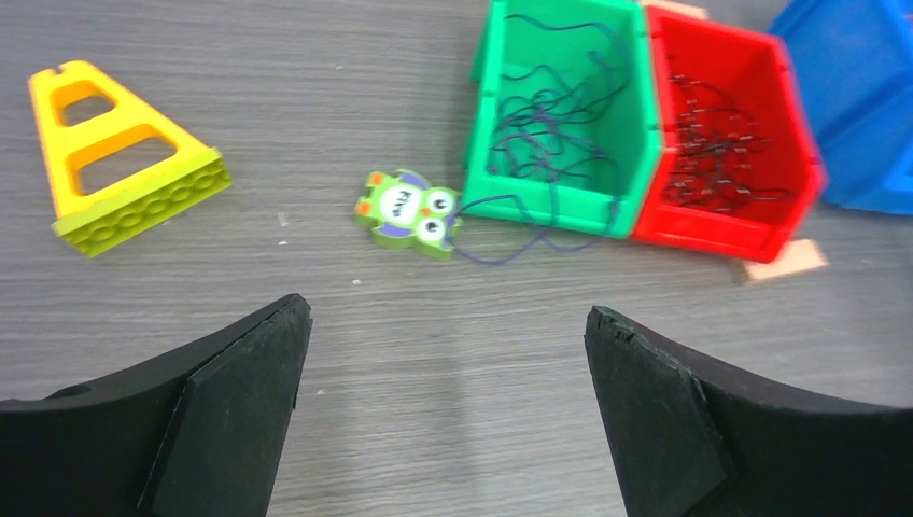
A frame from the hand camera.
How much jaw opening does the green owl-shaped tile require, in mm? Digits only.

69

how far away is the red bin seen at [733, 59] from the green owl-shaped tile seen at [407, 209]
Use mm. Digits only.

307

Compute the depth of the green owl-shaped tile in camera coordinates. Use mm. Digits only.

315

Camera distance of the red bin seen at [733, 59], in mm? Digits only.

388

